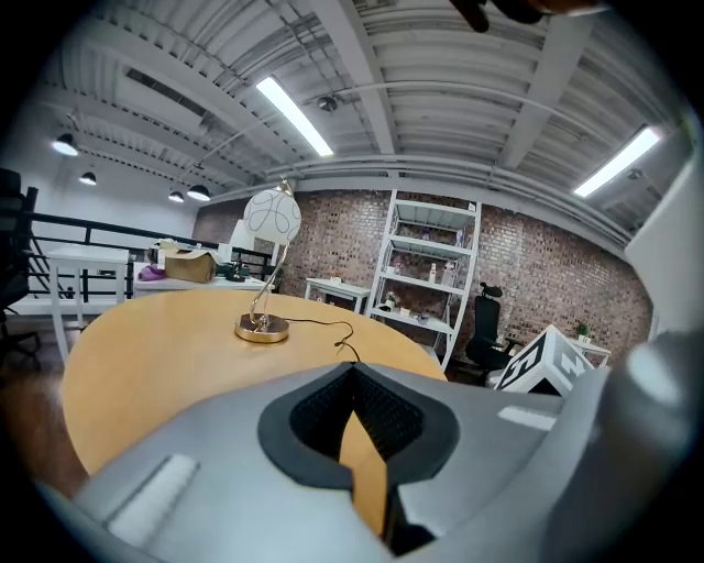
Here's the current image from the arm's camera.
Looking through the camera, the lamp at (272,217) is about 303 millimeters away.
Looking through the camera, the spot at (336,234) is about 2741 millimeters away.
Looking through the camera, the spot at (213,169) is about 2770 millimeters away.
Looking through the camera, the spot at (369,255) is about 2533 millimeters away.
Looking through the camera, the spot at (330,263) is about 2754 millimeters away.
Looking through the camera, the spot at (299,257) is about 2979 millimeters away.
